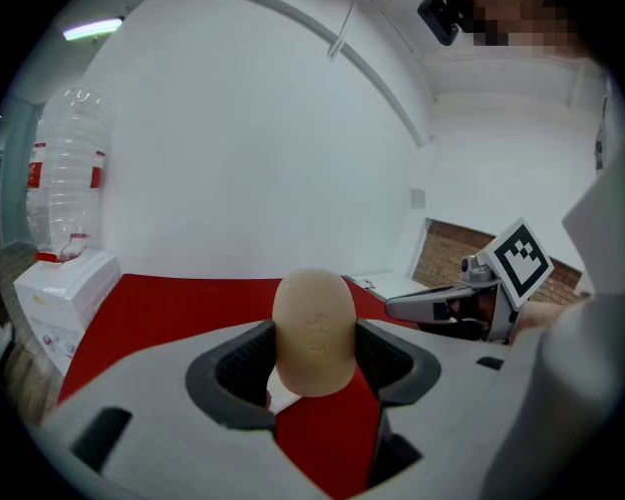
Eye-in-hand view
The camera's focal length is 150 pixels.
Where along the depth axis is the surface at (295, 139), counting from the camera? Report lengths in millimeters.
560
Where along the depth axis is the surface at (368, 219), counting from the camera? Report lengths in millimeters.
1010
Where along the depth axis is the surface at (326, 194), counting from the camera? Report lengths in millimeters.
745
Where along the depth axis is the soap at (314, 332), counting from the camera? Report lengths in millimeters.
96
